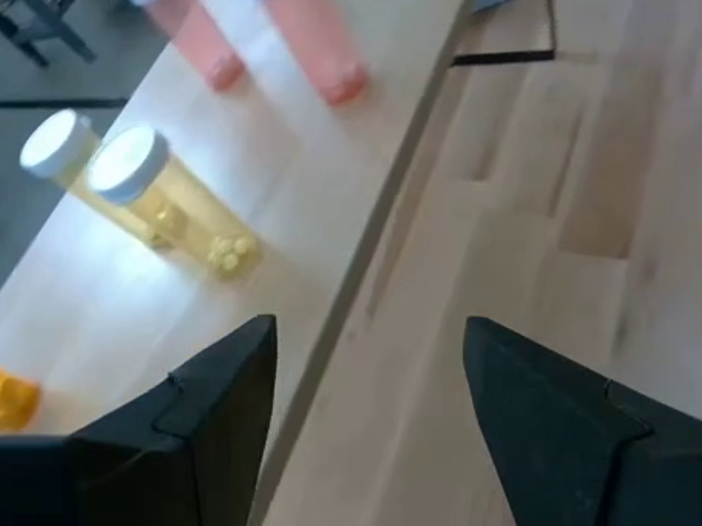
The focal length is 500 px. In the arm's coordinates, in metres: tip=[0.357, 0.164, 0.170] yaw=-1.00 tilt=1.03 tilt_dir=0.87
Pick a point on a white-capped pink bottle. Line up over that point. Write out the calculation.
White-capped pink bottle: at (189, 26)
Where the gripper would land: (516, 482)
Offset right in the picture ≈ -0.086 m
Offset up in the picture ≈ 0.177 m
Picture right, in the arm's axes = (cos(yaw), sin(yaw)) = (cos(-1.00), sin(-1.00)) = (0.540, -0.841)
Picture up, in the arm's axes = (-sin(yaw), cos(yaw)) = (0.841, 0.540)
Move = offset right · picture right + offset up · picture up = -0.086 · (0.540, -0.841) + 0.177 · (0.841, 0.540) = (0.102, 0.168) m
Goal = tip + move = (0.357, 0.164) + (0.102, 0.168) = (0.459, 0.332) m
Length of the move = √(0.102² + 0.168²) = 0.197 m
Lined up before moving (within 0.02 m)? 0.197 ≥ 0.02, so no
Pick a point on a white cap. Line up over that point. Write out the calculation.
White cap: at (127, 163)
Where the gripper would land: (516, 482)
Offset right in the picture ≈ -0.065 m
Offset up in the picture ≈ 0.058 m
Picture right, in the arm's axes = (cos(yaw), sin(yaw)) = (cos(-1.00), sin(-1.00)) = (0.540, -0.841)
Picture up, in the arm's axes = (-sin(yaw), cos(yaw)) = (0.841, 0.540)
Move = offset right · picture right + offset up · picture up = -0.065 · (0.540, -0.841) + 0.058 · (0.841, 0.540) = (0.014, 0.086) m
Goal = tip + move = (0.357, 0.164) + (0.014, 0.086) = (0.371, 0.250) m
Length of the move = √(0.014² + 0.086²) = 0.087 m
Lined up before moving (within 0.02 m)? 0.087 ≥ 0.02, so no
